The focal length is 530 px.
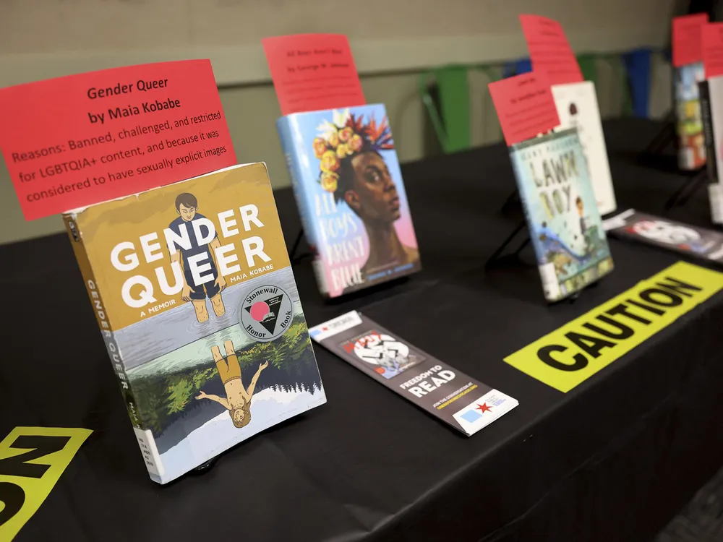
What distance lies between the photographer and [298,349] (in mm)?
648

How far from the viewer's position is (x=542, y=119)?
901 millimetres

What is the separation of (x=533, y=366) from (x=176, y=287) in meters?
0.49

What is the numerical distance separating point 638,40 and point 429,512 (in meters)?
3.87

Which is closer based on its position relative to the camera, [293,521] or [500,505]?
[293,521]

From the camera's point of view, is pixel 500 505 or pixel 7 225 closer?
pixel 500 505

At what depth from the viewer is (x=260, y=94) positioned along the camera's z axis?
2.06 m

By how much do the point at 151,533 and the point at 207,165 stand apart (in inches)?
15.3

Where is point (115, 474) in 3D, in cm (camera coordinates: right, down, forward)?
(-27, 22, 58)

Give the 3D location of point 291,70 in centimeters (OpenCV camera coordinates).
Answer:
(-12, -33, 87)

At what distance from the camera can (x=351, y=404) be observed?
68 cm

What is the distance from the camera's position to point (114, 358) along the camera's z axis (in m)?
0.52

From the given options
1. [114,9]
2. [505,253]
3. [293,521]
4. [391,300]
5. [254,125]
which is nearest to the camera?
[293,521]

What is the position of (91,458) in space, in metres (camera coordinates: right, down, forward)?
(-0.31, 0.22, 0.61)

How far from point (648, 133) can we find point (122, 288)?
2.08 m

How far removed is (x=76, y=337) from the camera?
86 cm

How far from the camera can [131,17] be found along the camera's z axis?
5.52 ft

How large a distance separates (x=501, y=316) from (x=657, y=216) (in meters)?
0.64

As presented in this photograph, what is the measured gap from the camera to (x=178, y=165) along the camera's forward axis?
23.1 inches

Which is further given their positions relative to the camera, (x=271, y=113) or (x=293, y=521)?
(x=271, y=113)

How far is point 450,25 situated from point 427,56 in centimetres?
20

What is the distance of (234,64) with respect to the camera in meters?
1.92

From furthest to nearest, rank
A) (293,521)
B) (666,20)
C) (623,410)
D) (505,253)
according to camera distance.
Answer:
(666,20) > (505,253) > (623,410) > (293,521)
